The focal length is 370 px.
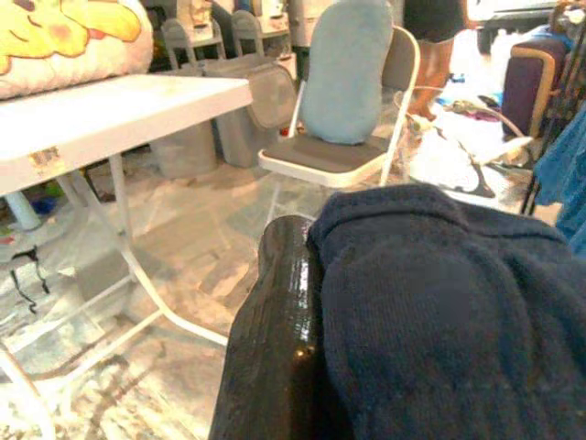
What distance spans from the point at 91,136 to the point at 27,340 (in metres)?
0.906

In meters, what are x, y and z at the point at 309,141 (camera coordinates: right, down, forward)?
(0.040, -0.247, 1.200)

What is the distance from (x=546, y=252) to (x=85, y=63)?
1026 millimetres

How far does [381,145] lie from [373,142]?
2.9 cm

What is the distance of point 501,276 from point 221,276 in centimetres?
125.3

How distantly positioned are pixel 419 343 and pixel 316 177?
0.973m

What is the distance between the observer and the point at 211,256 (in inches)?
53.51

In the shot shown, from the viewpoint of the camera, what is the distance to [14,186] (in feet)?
1.495

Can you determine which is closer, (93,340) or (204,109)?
(204,109)

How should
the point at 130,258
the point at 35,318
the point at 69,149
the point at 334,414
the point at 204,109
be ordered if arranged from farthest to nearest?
the point at 35,318 → the point at 130,258 → the point at 204,109 → the point at 69,149 → the point at 334,414

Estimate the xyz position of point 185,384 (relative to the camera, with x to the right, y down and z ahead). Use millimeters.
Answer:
(-280, 417, 939)

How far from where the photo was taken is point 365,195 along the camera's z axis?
80mm

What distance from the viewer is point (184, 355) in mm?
1014

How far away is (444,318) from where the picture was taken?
0.059 metres

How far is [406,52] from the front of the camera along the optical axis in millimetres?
1052

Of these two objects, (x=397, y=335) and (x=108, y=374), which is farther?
(x=108, y=374)

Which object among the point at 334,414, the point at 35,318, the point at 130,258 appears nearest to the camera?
the point at 334,414

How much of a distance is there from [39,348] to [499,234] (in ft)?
4.357

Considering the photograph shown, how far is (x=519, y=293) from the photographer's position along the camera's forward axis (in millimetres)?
62

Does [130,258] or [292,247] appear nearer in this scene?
[292,247]

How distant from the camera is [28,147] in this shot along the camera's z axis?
18.52 inches

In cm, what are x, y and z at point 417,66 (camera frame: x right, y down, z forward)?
(34.1, -43.1, 105.5)

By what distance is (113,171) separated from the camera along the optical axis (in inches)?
32.90
